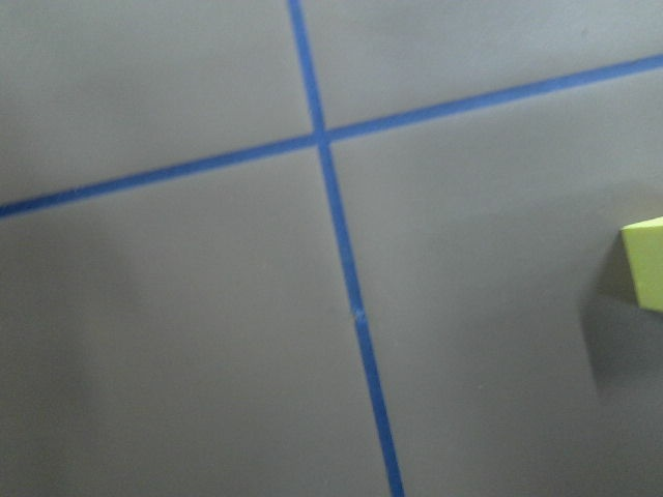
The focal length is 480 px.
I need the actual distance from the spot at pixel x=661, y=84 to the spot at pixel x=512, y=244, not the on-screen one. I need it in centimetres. 16.2 centimeters
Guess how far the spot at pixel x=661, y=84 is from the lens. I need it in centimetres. 35.4 centimeters
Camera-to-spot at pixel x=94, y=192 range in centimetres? 36.7 centimeters
